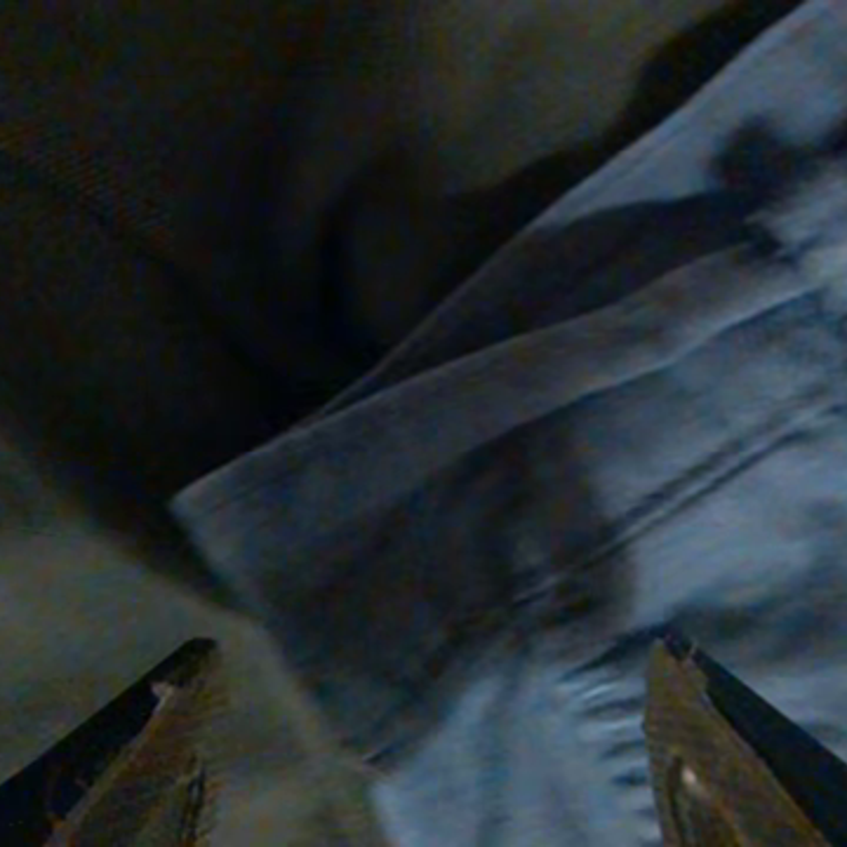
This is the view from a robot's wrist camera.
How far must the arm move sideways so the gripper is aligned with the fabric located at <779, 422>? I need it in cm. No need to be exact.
5cm right

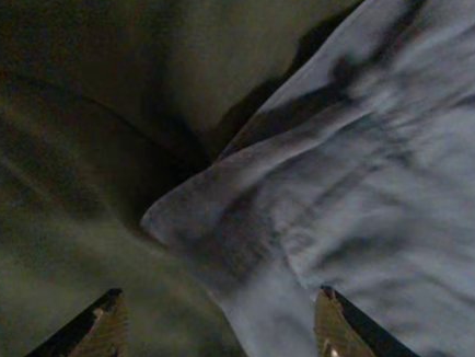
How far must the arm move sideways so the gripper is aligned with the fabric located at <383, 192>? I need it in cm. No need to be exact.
6cm right

